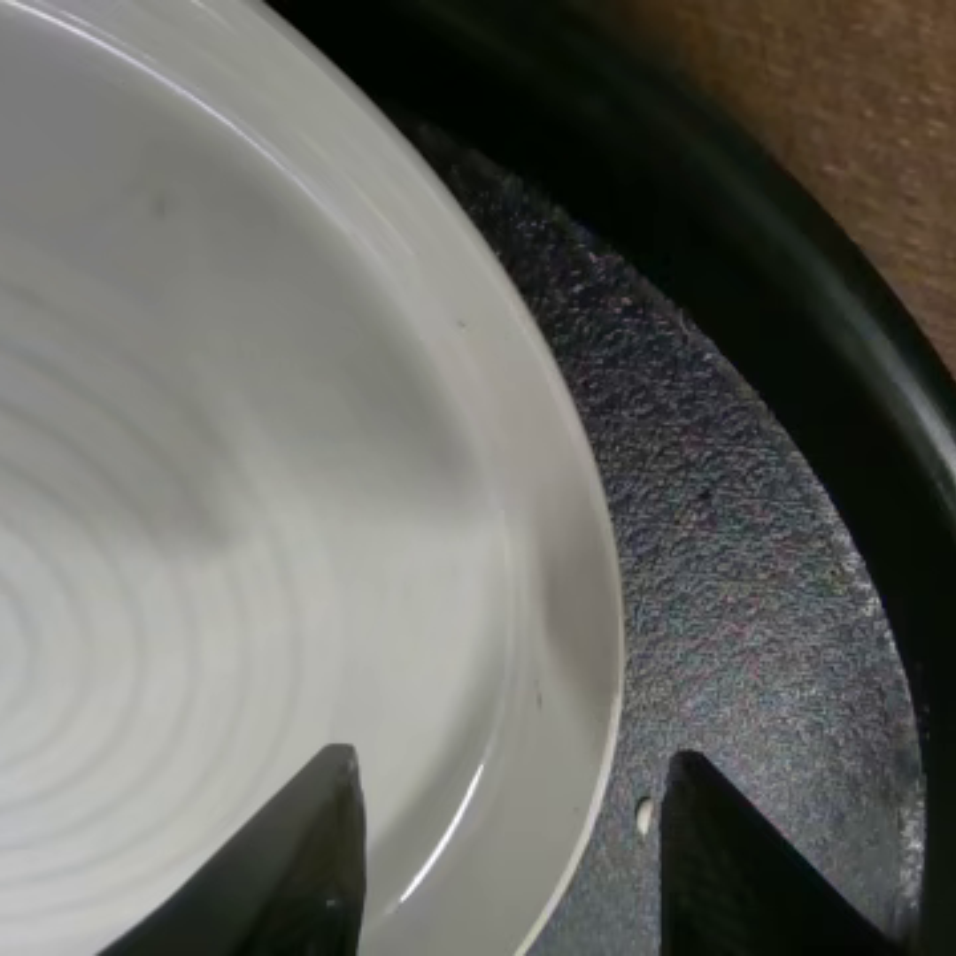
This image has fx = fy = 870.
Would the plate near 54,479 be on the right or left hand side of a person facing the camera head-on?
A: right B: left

A: right

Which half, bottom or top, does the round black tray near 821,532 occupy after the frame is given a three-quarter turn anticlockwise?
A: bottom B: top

A: bottom

